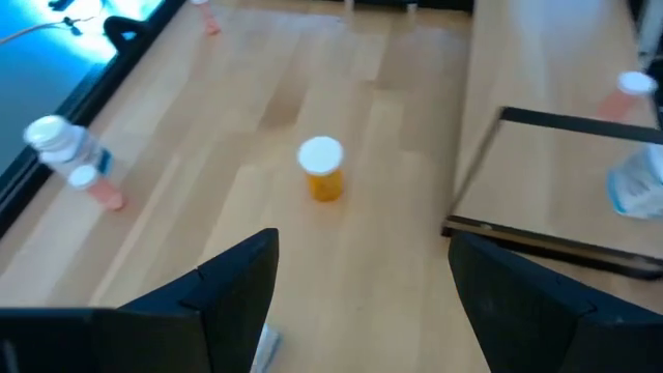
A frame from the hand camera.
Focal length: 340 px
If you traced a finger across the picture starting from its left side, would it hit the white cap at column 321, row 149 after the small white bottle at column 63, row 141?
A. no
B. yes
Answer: B
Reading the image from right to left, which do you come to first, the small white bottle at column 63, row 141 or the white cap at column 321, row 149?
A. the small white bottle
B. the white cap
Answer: B
